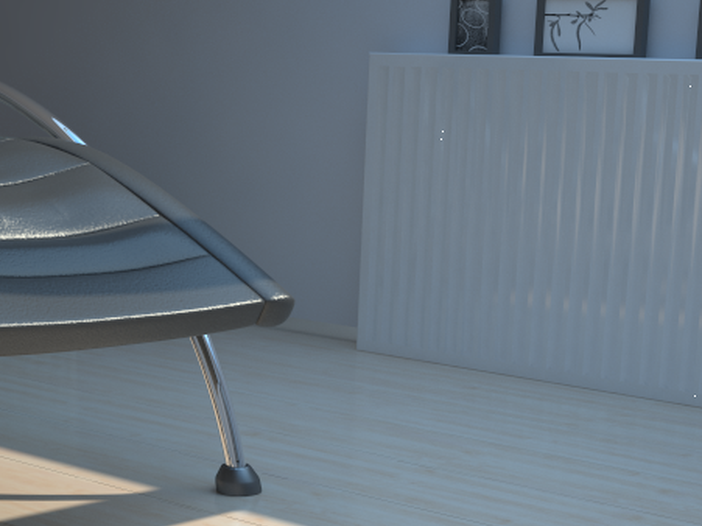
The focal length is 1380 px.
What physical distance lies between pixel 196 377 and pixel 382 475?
0.98 m

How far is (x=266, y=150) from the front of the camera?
414 centimetres

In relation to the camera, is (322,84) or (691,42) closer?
(691,42)

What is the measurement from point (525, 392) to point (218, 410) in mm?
1178

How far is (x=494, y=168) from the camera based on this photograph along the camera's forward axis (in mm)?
3496

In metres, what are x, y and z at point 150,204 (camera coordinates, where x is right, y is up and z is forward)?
(-0.31, 0.09, 2.20)

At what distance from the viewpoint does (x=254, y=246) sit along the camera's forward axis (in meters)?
4.19

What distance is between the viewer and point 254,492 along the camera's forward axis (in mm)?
2245

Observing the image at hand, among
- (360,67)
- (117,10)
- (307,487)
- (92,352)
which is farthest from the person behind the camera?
(117,10)

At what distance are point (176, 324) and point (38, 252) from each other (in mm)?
207

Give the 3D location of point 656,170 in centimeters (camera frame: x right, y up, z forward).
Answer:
(71, 22, 321)

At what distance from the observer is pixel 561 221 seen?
3.38m

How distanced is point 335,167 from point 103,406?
4.27 ft

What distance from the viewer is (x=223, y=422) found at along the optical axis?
226 cm

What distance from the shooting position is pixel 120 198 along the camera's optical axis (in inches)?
85.7

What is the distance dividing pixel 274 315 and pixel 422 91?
168 cm

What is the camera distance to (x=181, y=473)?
237 centimetres

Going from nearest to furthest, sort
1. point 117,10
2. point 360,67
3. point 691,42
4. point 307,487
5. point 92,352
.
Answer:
point 307,487
point 691,42
point 92,352
point 360,67
point 117,10

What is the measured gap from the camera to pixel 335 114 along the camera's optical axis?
397 centimetres

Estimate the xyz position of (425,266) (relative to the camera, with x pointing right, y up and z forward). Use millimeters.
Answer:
(197, -11, 3641)

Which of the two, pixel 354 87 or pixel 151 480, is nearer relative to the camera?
pixel 151 480

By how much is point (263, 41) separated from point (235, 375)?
1208 millimetres
